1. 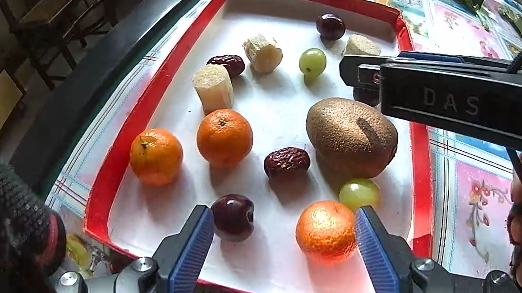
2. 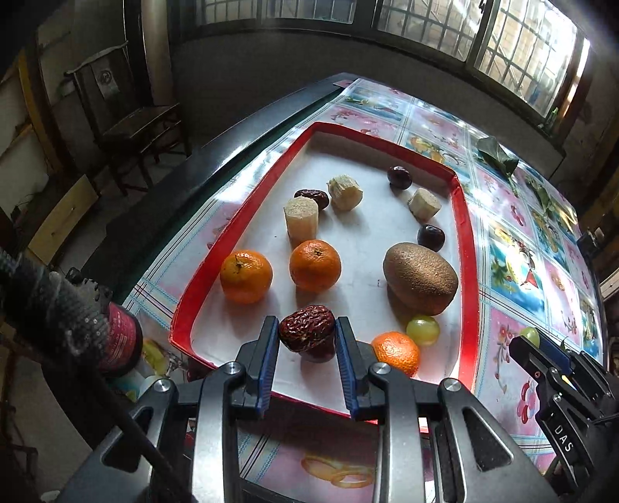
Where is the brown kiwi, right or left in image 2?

right

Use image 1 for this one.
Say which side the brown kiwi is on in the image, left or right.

right

